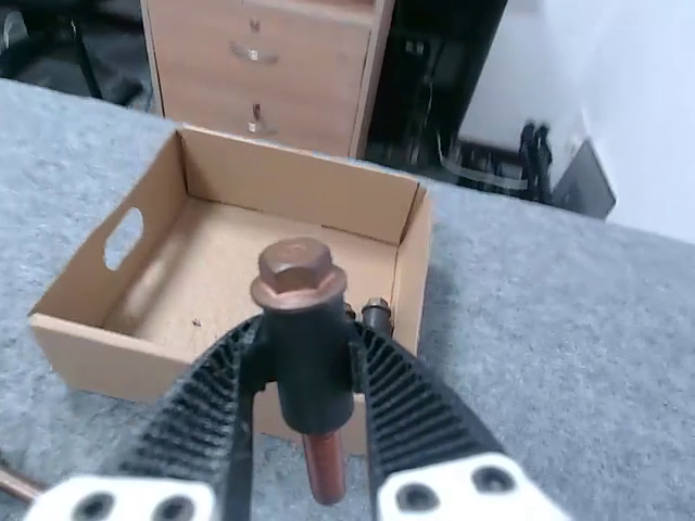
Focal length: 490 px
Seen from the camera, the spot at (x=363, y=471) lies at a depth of 27.1 cm.
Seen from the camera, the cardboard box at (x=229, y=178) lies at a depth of 37.8 cm.
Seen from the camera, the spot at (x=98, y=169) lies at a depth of 41.7 cm.
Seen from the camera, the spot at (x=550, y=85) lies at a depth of 119.1 cm.
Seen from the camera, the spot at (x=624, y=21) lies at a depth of 95.5 cm.
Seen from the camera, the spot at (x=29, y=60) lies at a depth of 154.2 cm.
